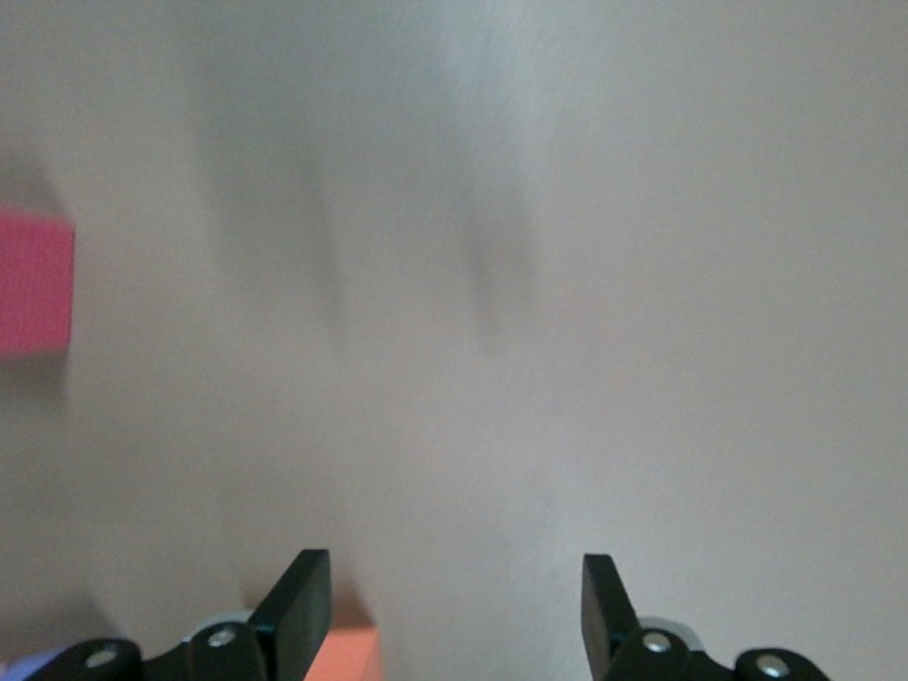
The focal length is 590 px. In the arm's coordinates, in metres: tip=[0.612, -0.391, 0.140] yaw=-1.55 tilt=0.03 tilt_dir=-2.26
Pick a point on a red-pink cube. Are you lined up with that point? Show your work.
Red-pink cube: pixel (35, 243)
Going straight down, the gripper lands at: (466, 461)
Gap right in the picture ~ -0.195 m
Gap up in the picture ~ 0.112 m
Picture right, in the arm's axes = (cos(yaw), sin(yaw)) = (cos(-1.55), sin(-1.55)) = (0.021, -1.000)
Picture up, in the arm's axes = (-sin(yaw), cos(yaw)) = (1.000, 0.021)
Move = gap right * picture right + gap up * picture up = -0.195 * (0.021, -1.000) + 0.112 * (1.000, 0.021) = (0.108, 0.197) m
New position = tip + move = (0.612, -0.391) + (0.108, 0.197) = (0.720, -0.194) m
Length of the move = sqrt(0.108**2 + 0.197**2) = 0.225 m
Lined up (within 0.02 m)? 0.225 >= 0.02, so no
